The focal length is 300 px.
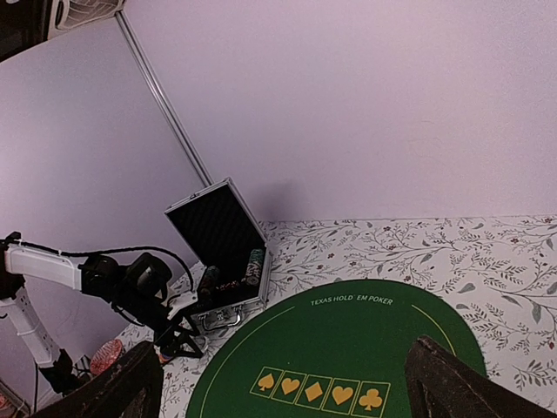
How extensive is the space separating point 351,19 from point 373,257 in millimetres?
473

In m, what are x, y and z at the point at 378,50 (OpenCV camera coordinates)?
(0.179, -0.287, 0.470)

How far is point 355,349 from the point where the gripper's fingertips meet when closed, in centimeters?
38.3

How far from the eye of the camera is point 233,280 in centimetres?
74.2

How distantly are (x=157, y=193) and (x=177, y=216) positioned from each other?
0.890 feet

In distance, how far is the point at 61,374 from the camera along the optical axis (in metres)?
0.483

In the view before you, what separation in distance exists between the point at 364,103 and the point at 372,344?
44.6 centimetres

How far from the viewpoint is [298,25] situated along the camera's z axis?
0.532 metres

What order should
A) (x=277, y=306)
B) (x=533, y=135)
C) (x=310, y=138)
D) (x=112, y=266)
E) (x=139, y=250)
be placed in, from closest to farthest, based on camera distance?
(x=533, y=135) < (x=112, y=266) < (x=277, y=306) < (x=310, y=138) < (x=139, y=250)

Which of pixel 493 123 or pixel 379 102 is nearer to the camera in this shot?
pixel 493 123

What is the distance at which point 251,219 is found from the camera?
0.751 meters

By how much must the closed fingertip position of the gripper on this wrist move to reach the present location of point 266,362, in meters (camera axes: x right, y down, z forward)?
(-0.024, 0.218, 0.378)

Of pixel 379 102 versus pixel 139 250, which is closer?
pixel 379 102

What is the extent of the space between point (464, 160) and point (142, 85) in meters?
0.997

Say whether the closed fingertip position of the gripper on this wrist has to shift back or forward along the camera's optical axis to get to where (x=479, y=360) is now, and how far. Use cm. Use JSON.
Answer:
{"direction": "forward", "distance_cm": 20.0}

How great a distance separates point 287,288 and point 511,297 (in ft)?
1.479

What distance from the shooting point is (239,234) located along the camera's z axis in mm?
771

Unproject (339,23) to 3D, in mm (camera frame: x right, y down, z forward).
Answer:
(113, -348, 479)

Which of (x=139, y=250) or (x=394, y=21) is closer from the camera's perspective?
(x=394, y=21)

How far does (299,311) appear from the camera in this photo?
556mm

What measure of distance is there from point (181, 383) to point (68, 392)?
328mm

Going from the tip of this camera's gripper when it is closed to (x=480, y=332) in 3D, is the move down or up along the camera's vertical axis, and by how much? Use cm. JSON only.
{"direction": "down", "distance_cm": 12.3}

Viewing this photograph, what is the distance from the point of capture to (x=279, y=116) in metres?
0.711

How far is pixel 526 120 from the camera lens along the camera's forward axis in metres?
0.366

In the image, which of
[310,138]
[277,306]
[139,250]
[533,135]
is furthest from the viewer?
[139,250]

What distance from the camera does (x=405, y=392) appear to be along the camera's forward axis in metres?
0.314

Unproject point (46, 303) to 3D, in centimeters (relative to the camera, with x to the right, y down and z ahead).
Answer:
(-70.7, 29.0, 67.4)
